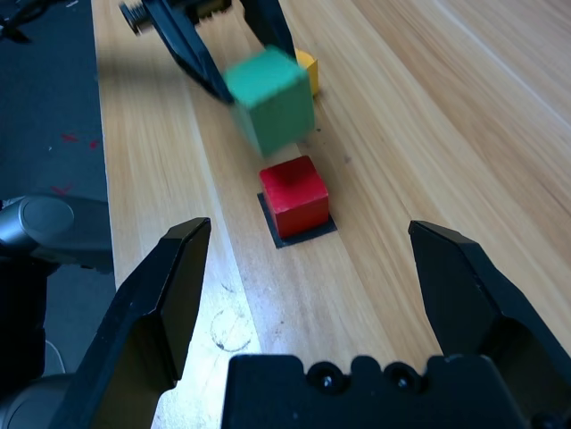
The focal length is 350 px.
Looking at the picture, what's the actual width of the green block at pixel (268, 85)? (in m) A rough figure will do.
0.05 m
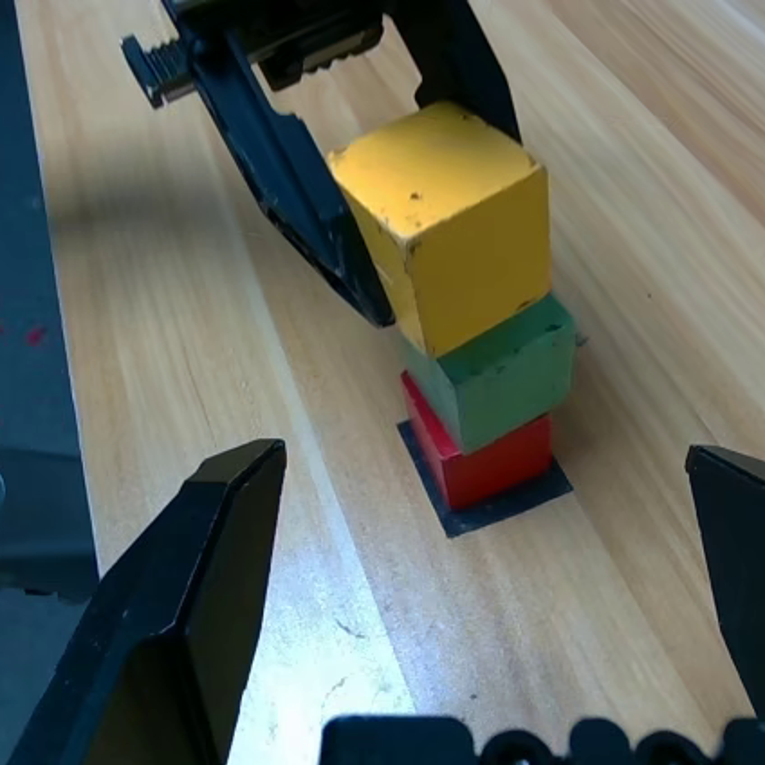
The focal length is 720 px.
Looking at the picture, what's the actual width of the yellow block at pixel (446, 197)? (in m) A rough figure will do.
0.04 m
